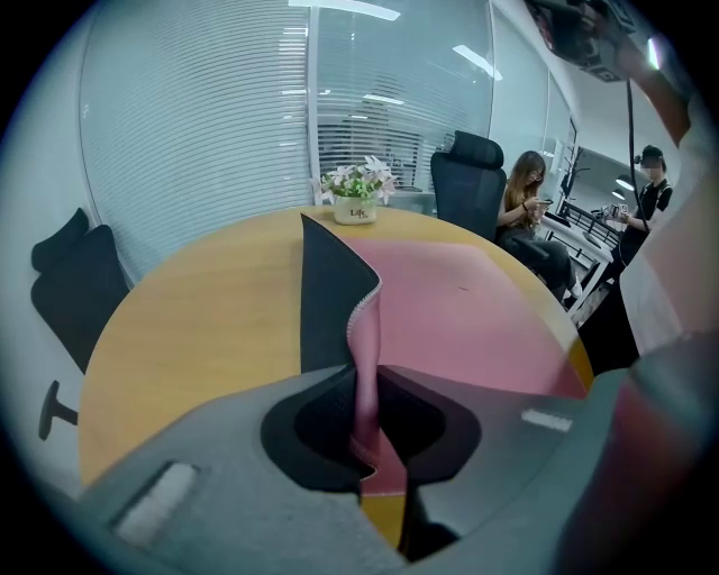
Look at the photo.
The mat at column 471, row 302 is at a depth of 22.6 cm.
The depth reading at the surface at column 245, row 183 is 53.4 cm.
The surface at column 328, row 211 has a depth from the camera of 59.8 cm.
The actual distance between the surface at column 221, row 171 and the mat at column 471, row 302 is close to 86.9 cm.
